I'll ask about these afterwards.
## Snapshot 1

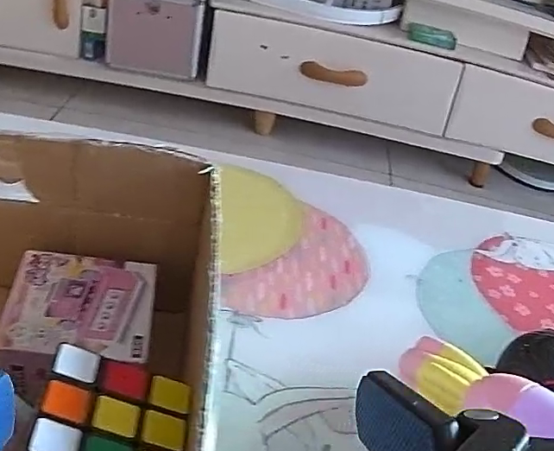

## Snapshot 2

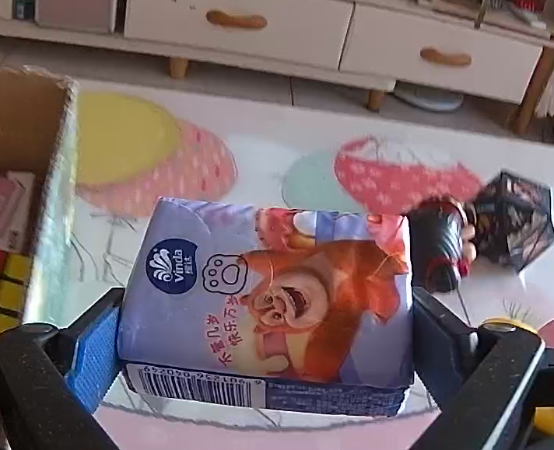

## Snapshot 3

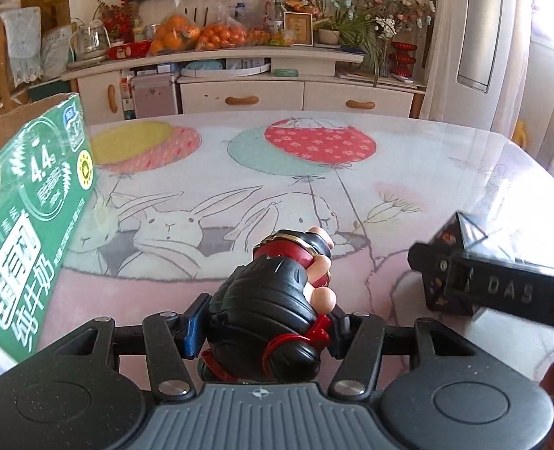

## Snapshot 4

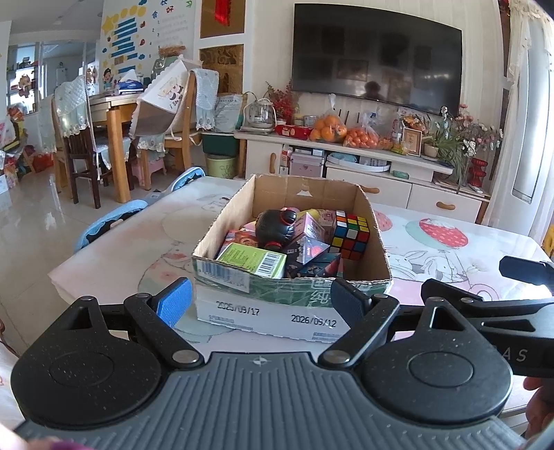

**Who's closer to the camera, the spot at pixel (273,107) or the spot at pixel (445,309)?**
spot at pixel (445,309)

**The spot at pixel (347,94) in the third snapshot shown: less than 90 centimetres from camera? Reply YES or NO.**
NO

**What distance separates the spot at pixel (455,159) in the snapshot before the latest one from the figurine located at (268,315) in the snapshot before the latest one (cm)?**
41

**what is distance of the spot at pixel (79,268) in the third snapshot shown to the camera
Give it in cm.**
21

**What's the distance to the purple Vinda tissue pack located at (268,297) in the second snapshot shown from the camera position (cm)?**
12

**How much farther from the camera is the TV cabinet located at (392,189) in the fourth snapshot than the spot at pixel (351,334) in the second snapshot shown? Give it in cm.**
118

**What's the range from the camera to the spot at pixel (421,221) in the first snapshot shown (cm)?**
48

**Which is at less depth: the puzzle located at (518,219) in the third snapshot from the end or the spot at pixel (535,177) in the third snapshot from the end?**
puzzle located at (518,219) in the third snapshot from the end

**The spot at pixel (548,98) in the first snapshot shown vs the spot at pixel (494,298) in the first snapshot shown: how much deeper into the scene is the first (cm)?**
115

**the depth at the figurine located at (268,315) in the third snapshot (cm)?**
11

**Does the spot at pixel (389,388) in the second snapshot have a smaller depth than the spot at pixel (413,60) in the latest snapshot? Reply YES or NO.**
YES

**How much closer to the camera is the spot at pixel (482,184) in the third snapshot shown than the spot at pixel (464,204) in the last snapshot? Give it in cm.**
81

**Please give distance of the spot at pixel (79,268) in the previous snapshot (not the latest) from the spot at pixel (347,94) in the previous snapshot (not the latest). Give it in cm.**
121

